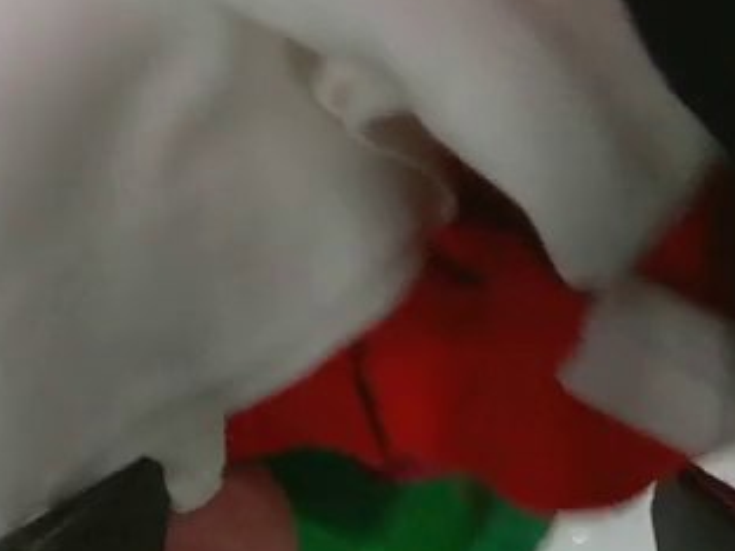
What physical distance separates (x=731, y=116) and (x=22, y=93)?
0.238 feet

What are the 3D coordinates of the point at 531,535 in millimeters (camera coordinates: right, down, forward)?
(27, 43, 149)

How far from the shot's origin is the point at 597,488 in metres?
0.120

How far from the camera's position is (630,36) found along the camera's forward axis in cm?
8.8

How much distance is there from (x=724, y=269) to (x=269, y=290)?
0.054 m

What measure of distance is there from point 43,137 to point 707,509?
9.5cm

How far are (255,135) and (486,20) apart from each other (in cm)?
3.3

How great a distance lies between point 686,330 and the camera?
0.104m

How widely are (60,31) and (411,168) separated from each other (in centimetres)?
4.3

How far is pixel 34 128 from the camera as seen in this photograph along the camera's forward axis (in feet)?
0.336

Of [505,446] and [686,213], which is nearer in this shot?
[686,213]

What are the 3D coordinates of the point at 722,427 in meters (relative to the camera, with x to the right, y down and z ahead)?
(0.042, 0.018, 0.107)

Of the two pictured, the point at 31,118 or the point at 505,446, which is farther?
the point at 505,446

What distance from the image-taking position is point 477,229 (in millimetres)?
125

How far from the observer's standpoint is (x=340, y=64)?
0.102 m

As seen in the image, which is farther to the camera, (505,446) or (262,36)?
(505,446)

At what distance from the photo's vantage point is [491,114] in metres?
0.090

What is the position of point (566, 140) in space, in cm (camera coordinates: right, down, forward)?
(2.0, -1.3, 9.0)

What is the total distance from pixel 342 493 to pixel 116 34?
10.0 cm

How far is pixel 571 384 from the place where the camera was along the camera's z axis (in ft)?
0.373

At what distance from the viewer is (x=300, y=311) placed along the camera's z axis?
11.9 centimetres
